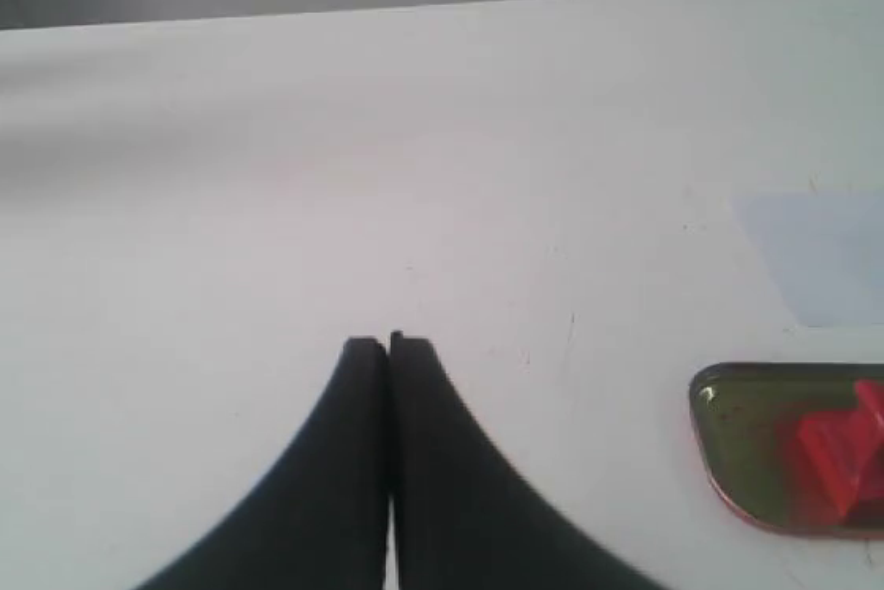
If the gold lid were pushed directly toward the centre of the photo, which way would it move in the image, right or left? Answer: left
If a tag for the gripper must sit beside it facing the stamp, should it go on the gripper's right or left side? Answer: right
